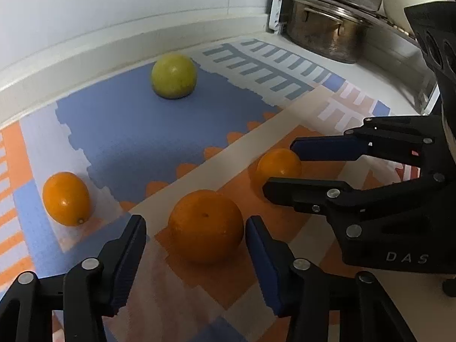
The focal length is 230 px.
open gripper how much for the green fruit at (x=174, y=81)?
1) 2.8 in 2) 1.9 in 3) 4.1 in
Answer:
2
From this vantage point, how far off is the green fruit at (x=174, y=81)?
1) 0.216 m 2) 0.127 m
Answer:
1
